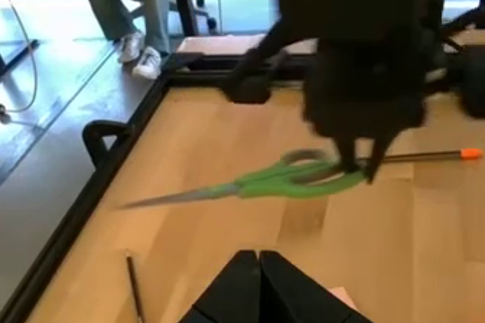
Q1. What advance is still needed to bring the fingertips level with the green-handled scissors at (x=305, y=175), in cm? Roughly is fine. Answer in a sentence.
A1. Measured along the approach axis, the fingertips are short of the green-handled scissors at (x=305, y=175) by 25 centimeters.

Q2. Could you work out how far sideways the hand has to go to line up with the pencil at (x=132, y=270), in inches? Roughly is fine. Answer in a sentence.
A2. For the fingers to line up with the pencil at (x=132, y=270), the hand should shift 4 inches left.

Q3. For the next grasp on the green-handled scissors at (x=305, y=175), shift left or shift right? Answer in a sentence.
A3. To center on the green-handled scissors at (x=305, y=175), the arm must translate right.

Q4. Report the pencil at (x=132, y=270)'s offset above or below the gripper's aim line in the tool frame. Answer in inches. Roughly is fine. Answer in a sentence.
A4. The up/down offset of the pencil at (x=132, y=270) from the tool axis, in the gripper's own frame, is 8 inches down.

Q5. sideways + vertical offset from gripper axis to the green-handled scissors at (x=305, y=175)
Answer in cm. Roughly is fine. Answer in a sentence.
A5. In the end effector's frame, pointing the fingers straight at the green-handled scissors at (x=305, y=175) calls for a shift of 6 centimeters right and 5 centimeters down.

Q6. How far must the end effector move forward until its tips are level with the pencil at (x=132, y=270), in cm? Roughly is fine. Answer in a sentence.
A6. To be level with the pencil at (x=132, y=270), the gripper must still advance 36 centimeters.

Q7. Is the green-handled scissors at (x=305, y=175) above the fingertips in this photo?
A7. Yes.

